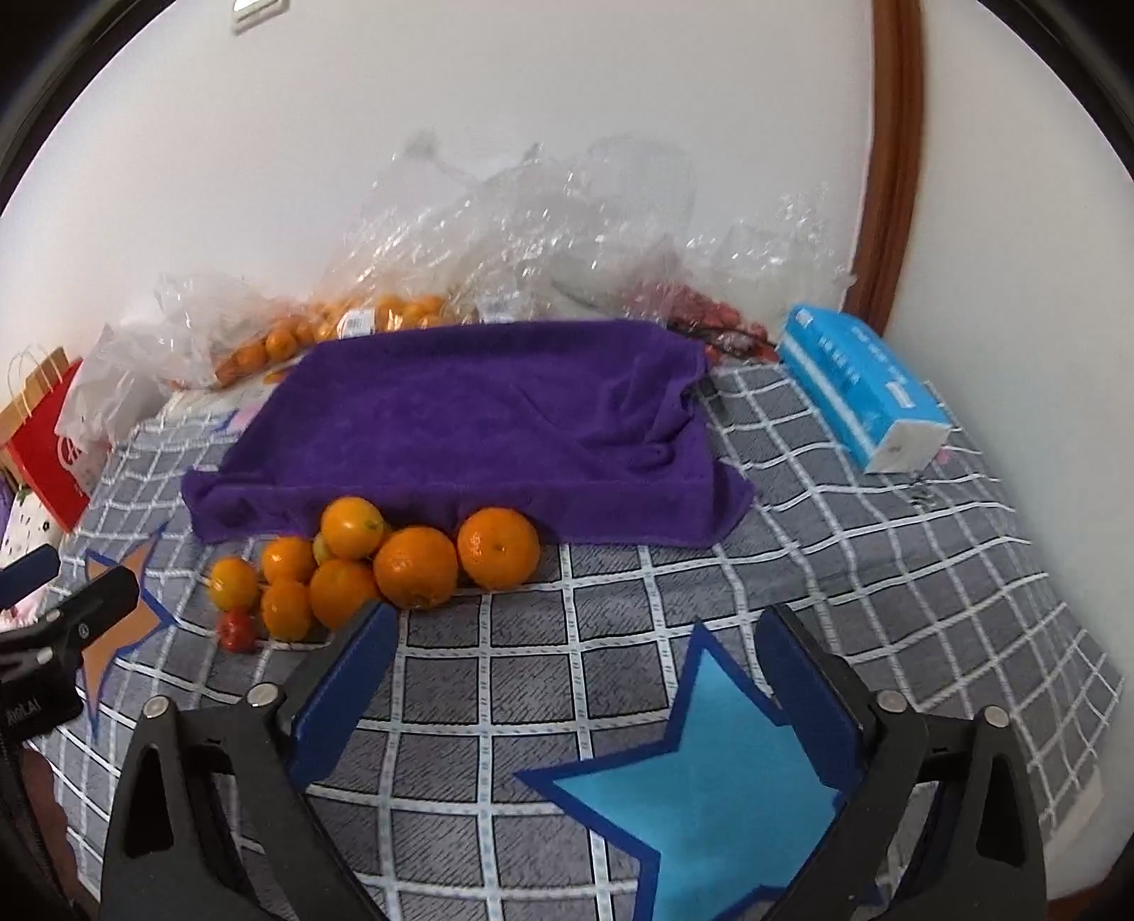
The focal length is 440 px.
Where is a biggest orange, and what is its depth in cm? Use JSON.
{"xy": [498, 546], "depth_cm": 20.5}
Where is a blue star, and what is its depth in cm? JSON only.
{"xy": [709, 780], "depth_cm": 14.5}
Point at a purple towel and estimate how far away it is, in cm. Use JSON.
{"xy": [483, 426], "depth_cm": 30.9}
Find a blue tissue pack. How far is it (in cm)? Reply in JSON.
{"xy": [862, 387], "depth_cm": 26.1}
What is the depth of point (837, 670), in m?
0.07
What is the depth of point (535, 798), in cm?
14.0
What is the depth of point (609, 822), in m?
0.13
